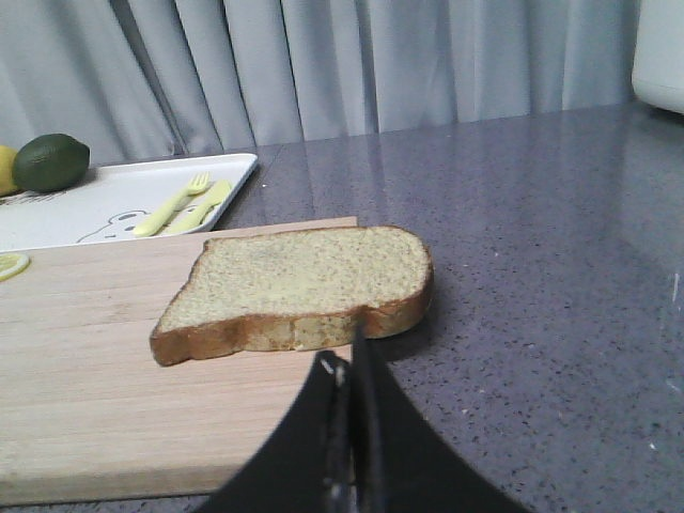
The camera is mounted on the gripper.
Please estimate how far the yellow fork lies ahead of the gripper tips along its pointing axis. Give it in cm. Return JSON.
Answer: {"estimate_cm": 40}
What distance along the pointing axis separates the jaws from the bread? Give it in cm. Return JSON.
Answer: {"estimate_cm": 15}
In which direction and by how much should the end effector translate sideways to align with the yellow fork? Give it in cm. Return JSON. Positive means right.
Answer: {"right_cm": -17}
